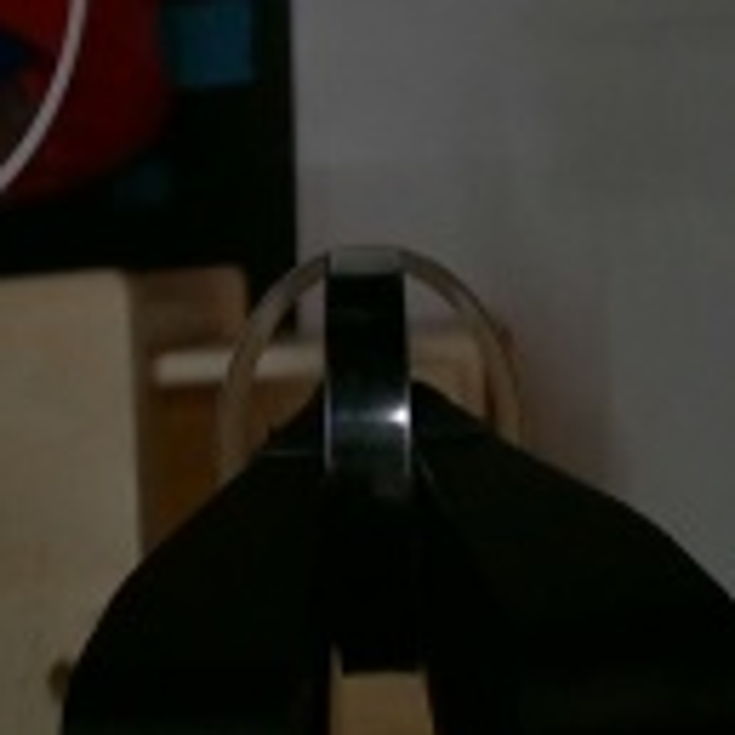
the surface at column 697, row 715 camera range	7.4 cm
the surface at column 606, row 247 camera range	25.4 cm
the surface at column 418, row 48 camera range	25.9 cm
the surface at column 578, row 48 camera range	25.2 cm
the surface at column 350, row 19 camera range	26.2 cm
